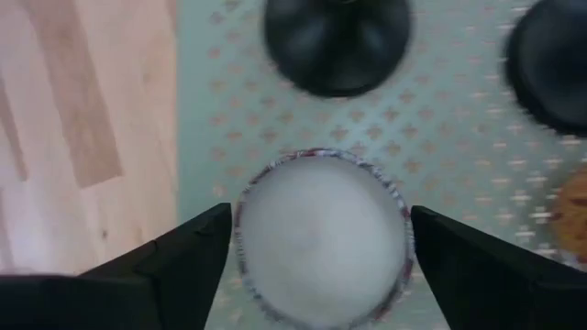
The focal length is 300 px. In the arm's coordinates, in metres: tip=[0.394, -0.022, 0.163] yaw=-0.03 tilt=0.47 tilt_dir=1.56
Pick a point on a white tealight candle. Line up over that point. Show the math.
White tealight candle: pixel (320, 240)
Going straight down, the gripper lands at: (322, 216)
Offset right in the image ≈ -0.003 m
Offset up in the image ≈ -0.007 m
Image right, in the arm's axes = (cos(yaw), sin(yaw)) = (cos(-0.03), sin(-0.03)) = (1.000, -0.030)
Image up, in the arm's axes = (-sin(yaw), cos(yaw)) = (0.030, 1.000)
Move = offset right * image right + offset up * image up = -0.003 * (1.000, -0.030) + (-0.007) * (0.030, 1.000) = (-0.003, -0.007) m
Goal = tip + move = (0.394, -0.022) + (-0.003, -0.007) = (0.391, -0.029) m
Distance to move = sqrt((-0.003)^2 + (-0.007)^2) = 0.008 m
Lined up to begin with (within 0.02 m)? 0.008 < 0.02, so yes
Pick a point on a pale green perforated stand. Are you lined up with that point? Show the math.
Pale green perforated stand: pixel (440, 129)
Going straight down, the gripper lands at: (322, 216)
Offset right in the image ≈ 0.056 m
Offset up in the image ≈ 0.038 m
Image right, in the arm's axes = (cos(yaw), sin(yaw)) = (cos(-0.03), sin(-0.03)) = (1.000, -0.030)
Image up, in the arm's axes = (-sin(yaw), cos(yaw)) = (0.030, 1.000)
Move = offset right * image right + offset up * image up = 0.056 * (1.000, -0.030) + 0.038 * (0.030, 1.000) = (0.057, 0.036) m
Goal = tip + move = (0.394, -0.022) + (0.057, 0.036) = (0.451, 0.014) m
Distance to move = sqrt(0.057^2 + 0.036^2) = 0.067 m
Lined up (within 0.02 m)? 0.067 >= 0.02, so no
